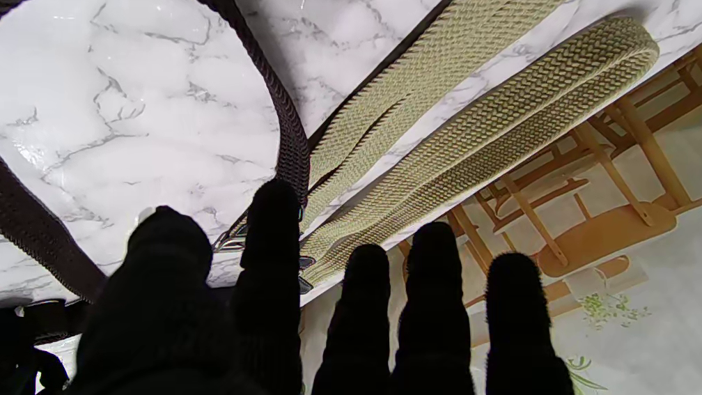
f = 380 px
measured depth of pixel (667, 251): 49.9 centimeters
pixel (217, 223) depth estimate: 33.9 centimeters
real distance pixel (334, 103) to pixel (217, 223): 16.2 centimeters
